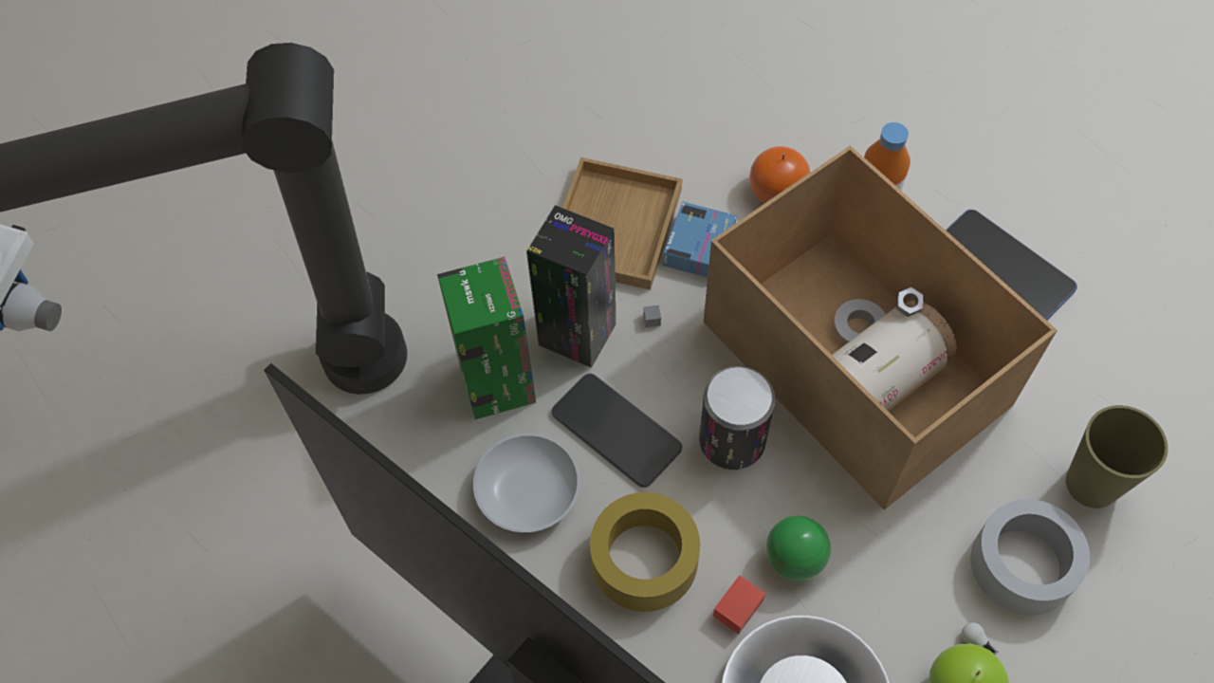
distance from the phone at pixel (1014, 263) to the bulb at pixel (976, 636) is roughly 0.47 metres
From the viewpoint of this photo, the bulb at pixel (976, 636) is 1.27 metres away.
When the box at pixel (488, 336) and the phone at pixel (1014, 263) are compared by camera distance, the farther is the phone.
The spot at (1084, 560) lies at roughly 1.28 metres from the camera.
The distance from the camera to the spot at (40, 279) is 1.52 metres.
